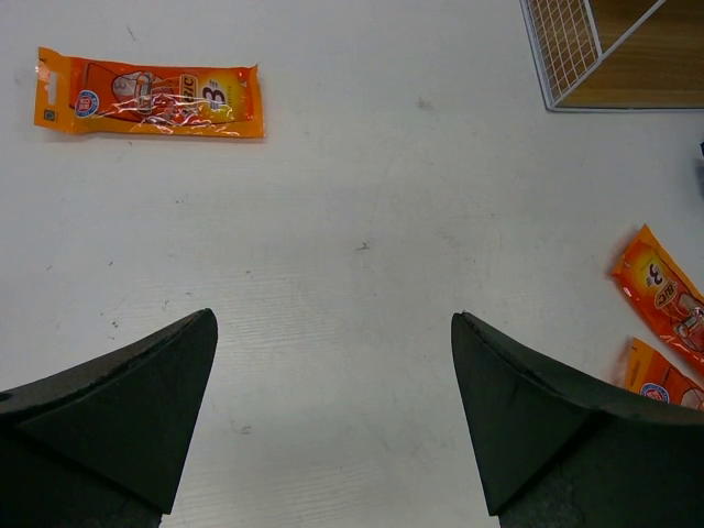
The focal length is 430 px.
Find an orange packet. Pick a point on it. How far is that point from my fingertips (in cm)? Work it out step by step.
Where the fingertips would meet: at (335, 318), depth ≈ 14.9 cm
Orange packet: at (86, 96), depth ≈ 36.2 cm
Forward = object depth - fingertip depth = 36.2 - 14.9 = 21.3 cm
Right of the fingertips ≈ -21.8 cm
Down from the fingertips ≈ -16.3 cm
Distance = √(forward² + right² + down²) = √(21.3² + (-21.8)² + (-16.3)²) = 34.6 cm
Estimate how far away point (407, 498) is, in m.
0.354
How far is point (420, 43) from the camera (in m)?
0.467
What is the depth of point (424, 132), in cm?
44.1
